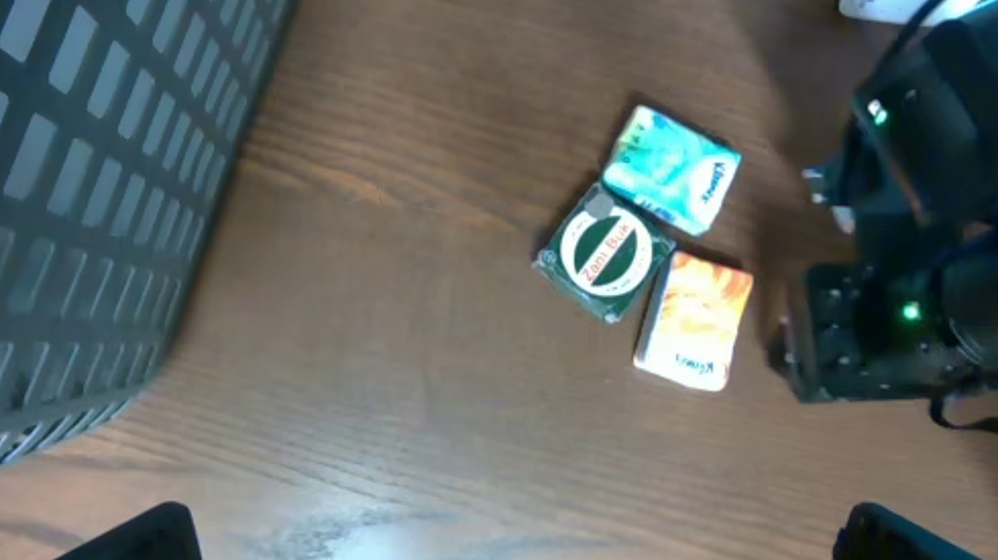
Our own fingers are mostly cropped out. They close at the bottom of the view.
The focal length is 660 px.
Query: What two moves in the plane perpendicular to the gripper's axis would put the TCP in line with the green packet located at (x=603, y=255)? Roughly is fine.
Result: You'd move 2 inches to the right and 3 inches down.
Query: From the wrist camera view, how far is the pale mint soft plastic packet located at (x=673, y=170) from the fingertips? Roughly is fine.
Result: The gap is 13 inches.
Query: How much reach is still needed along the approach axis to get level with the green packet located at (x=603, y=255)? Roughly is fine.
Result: Looks like 12 inches.
